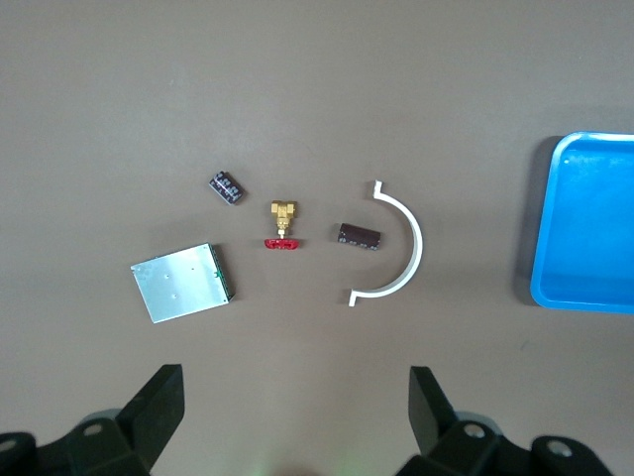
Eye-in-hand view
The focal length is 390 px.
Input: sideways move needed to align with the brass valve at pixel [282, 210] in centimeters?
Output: 4.7 cm left
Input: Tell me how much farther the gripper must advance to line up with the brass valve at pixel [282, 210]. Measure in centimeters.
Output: ~42.5 cm
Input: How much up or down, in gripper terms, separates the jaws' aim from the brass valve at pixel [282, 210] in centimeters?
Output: 7.3 cm up
